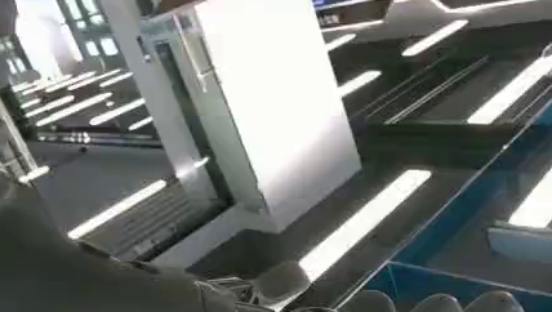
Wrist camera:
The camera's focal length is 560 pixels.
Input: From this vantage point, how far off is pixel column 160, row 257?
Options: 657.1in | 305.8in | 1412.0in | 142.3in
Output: 142.3in
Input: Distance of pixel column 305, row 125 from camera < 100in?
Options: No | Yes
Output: No
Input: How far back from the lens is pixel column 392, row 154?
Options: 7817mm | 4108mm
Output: 4108mm
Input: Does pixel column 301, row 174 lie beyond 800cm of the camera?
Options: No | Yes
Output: No
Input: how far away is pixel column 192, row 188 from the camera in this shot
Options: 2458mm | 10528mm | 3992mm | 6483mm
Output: 3992mm
